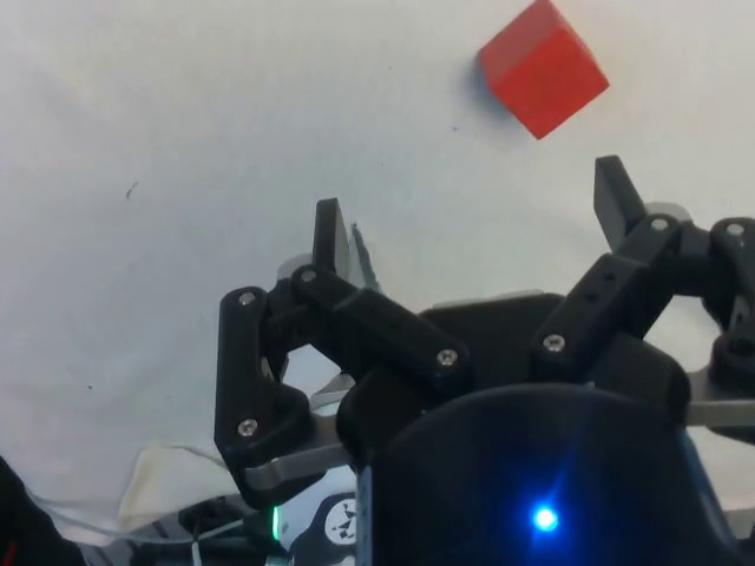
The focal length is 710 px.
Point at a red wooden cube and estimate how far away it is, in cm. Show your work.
Position in the image: (544, 76)
Edge pixels: (506, 27), (574, 113)
Size in the image = sqrt((574 - 506)^2 + (113 - 27)^2) = 110 px
Real size ≈ 6.6 cm
Depth = focal length * real size / size in the image = 710 * 6.6 / 110 = 42.6 cm
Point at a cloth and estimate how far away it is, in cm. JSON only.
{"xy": [177, 132], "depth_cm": 47.0}
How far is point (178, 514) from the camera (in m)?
0.740
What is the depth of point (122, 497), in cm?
73.1
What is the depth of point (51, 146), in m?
0.476
